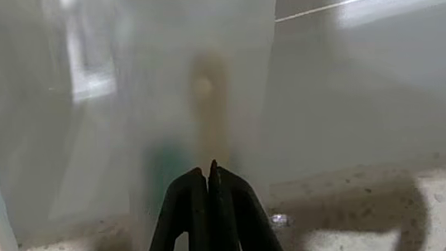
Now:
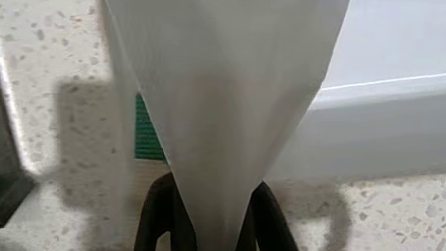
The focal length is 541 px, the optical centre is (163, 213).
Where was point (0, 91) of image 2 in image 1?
out of view
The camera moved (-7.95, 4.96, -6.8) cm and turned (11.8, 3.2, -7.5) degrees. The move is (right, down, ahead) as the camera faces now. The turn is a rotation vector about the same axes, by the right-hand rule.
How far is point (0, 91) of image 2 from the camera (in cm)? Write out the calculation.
Match in image 1: out of view, so can't triangulate
Estimated depth ≈ 22.9 cm
